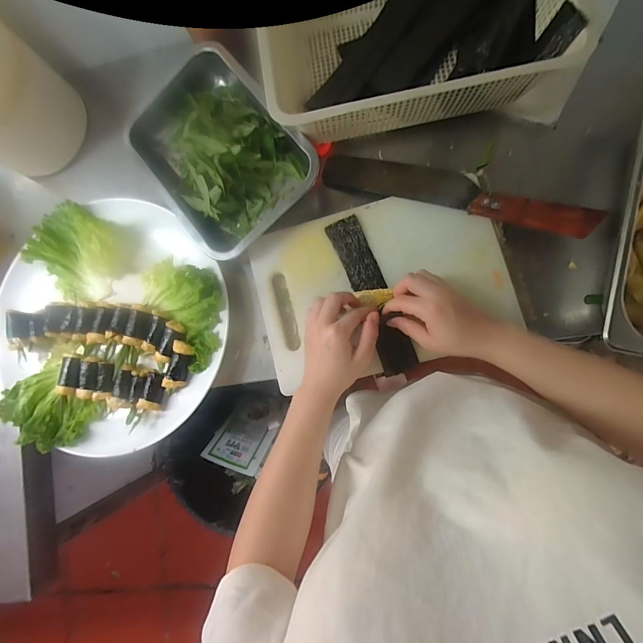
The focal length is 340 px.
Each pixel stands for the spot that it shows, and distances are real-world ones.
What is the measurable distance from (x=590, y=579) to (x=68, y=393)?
0.556 meters

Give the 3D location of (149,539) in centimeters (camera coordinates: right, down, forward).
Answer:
(-69.4, 87.9, 137.5)

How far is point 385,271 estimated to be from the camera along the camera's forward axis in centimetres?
43.8

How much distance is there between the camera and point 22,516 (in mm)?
534

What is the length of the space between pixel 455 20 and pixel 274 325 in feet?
1.491

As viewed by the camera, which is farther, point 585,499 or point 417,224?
point 417,224

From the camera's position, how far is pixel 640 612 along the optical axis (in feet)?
0.448

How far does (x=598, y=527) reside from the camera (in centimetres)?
16.1

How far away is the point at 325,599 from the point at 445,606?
0.064 meters

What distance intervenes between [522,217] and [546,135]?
0.430ft

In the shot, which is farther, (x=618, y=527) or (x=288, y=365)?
(x=288, y=365)

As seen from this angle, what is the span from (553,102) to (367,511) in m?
0.508

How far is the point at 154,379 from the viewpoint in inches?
17.85

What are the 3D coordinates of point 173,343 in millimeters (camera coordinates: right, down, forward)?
(-192, 28, 444)

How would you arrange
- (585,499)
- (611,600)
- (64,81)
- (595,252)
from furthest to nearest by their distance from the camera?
1. (64,81)
2. (595,252)
3. (585,499)
4. (611,600)

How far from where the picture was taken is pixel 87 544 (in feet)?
4.132

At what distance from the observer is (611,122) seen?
1.409 feet

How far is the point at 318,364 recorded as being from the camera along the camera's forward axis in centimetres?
38.1

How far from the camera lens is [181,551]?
4.116 feet

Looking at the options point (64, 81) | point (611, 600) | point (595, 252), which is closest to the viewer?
point (611, 600)

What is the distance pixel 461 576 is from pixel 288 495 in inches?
7.57

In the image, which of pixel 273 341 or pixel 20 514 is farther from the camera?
pixel 20 514

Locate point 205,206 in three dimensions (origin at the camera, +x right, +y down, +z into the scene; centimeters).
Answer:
(-15.9, -15.8, 46.7)
